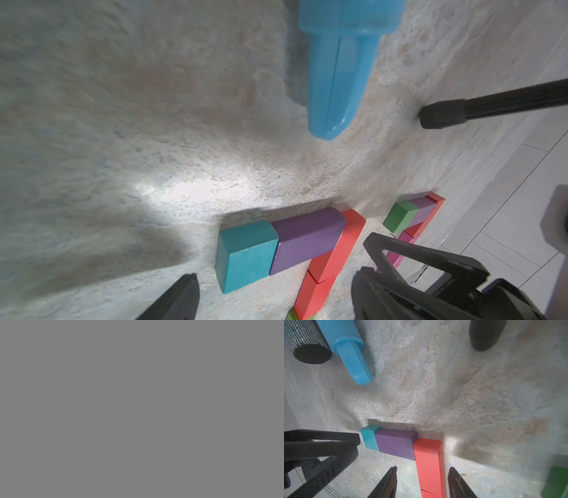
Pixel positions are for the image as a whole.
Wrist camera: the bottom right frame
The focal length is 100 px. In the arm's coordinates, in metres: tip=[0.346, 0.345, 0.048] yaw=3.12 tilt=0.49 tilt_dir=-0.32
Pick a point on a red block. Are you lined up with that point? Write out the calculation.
Red block: pixel (428, 455)
Where the gripper would land: (428, 460)
Offset right in the picture ≈ 0.000 m
Offset up in the picture ≈ 0.006 m
Picture right, in the arm's axes = (cos(yaw), sin(yaw)) = (cos(3.12), sin(3.12)) = (-1.000, 0.022)
Picture up, in the arm's axes = (-sin(yaw), cos(yaw)) = (-0.022, -1.000)
Move = offset right * picture right + offset up * picture up = 0.000 * (-1.000, 0.022) + 0.006 * (-0.022, -1.000) = (0.000, -0.006) m
New position = tip + move = (0.346, 0.345) + (0.000, -0.006) = (0.346, 0.339) m
Length of the move = sqrt(0.000^2 + (-0.006)^2) = 0.006 m
Lined up (within 0.02 m)? 0.006 < 0.02, so yes
